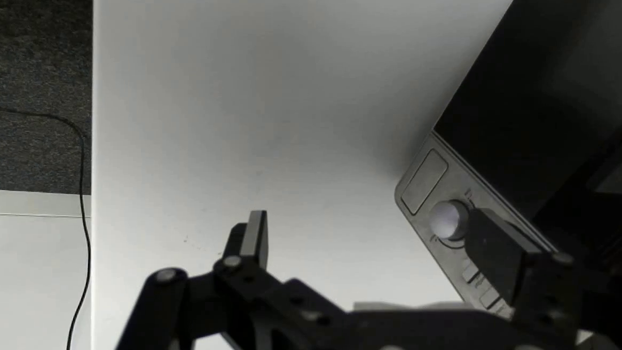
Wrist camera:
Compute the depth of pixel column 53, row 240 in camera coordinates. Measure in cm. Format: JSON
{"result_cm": 117.2}
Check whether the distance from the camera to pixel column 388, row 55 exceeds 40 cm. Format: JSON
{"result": false}
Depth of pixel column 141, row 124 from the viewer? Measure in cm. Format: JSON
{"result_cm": 26.0}
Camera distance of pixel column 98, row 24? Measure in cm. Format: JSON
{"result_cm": 21.3}
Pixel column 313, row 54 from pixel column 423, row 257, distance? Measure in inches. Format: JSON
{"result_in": 12.8}
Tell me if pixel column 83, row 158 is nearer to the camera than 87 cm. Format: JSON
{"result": false}
